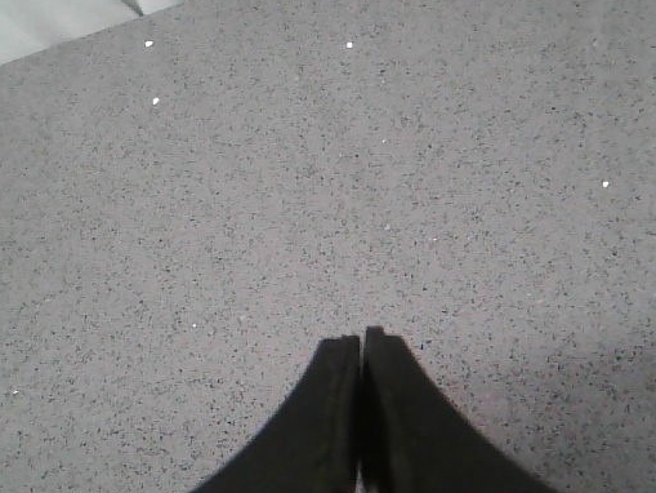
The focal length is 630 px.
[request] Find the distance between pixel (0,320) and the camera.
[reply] The camera is 540 millimetres from pixel (0,320).
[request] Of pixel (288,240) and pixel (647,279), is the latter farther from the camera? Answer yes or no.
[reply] no
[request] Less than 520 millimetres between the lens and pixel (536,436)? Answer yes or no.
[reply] yes
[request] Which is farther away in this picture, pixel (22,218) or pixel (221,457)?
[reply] Pixel (22,218) lies farther out.
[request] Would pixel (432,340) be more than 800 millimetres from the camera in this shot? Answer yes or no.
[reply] no
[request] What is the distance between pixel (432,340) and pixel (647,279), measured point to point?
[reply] 130 millimetres
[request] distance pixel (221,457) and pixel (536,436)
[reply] I get 197 millimetres.
